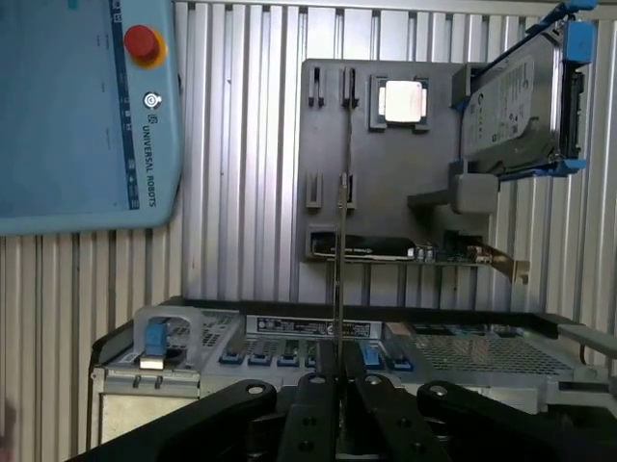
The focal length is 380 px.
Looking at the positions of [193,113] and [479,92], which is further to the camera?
[193,113]

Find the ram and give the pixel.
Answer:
(340, 241)

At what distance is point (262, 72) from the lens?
1.341 feet

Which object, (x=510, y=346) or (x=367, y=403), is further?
(x=510, y=346)

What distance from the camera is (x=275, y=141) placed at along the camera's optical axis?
411mm

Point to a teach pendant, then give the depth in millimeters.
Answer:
(81, 115), 373 millimeters

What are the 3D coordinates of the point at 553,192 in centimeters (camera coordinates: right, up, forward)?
(27.4, 4.8, 41.9)

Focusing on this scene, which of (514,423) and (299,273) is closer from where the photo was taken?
(514,423)

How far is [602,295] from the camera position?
1.384 feet

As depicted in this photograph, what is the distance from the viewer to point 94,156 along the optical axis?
1.235 ft

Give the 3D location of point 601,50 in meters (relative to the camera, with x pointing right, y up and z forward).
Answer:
(0.324, 0.205, 0.415)

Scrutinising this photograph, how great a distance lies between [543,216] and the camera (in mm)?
419

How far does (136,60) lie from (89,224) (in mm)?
169

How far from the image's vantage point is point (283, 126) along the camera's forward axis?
41.1 cm

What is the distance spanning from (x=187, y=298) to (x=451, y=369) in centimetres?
27.2

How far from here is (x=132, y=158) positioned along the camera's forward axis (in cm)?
37.7

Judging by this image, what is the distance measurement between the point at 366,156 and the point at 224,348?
241mm

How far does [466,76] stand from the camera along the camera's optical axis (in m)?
0.368

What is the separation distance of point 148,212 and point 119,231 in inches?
2.26
